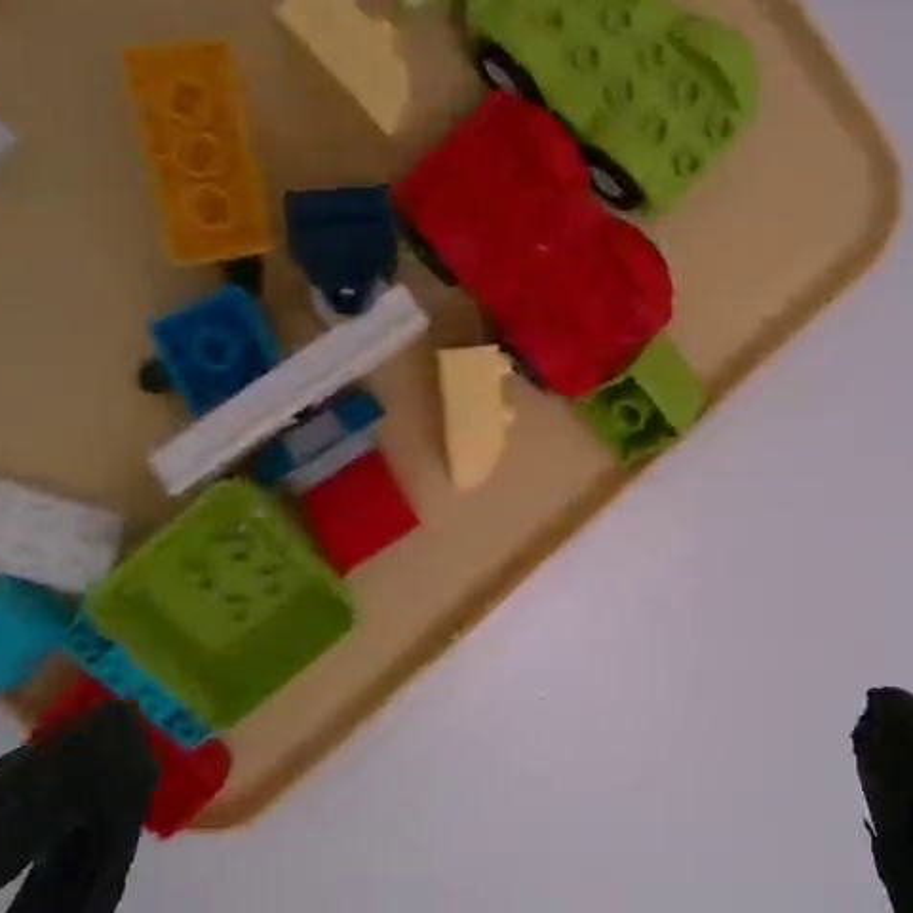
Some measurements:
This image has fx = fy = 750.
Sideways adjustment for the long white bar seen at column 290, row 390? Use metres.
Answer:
That's 0.07 metres to the left.
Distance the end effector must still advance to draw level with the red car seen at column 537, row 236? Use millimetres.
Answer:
Something like 184 millimetres.
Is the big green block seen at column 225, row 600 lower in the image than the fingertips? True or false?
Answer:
False.
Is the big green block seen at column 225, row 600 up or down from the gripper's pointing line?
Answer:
The gripper should go down.
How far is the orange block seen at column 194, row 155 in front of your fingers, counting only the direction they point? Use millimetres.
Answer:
Estimated 179 millimetres.
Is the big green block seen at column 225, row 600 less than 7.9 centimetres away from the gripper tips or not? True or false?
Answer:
false
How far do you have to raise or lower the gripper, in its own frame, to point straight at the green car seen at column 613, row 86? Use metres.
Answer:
The up/down move of the end effector in its own frame that lines it up with the green car seen at column 613, row 86 is 0.08 metres up.
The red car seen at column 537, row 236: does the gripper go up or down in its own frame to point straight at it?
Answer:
For pointing at the red car seen at column 537, row 236, the required vertical shift in the end effector's frame is up.
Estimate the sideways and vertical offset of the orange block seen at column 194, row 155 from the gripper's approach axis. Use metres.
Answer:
Move 0.10 metres to the left and 0.06 metres up.
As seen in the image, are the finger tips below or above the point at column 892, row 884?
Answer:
The finger tips appear above the point at column 892, row 884 in the image.
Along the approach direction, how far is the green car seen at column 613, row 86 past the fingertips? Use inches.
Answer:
It's 8 inches.
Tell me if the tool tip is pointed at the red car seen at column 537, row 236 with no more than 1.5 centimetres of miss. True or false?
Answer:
false
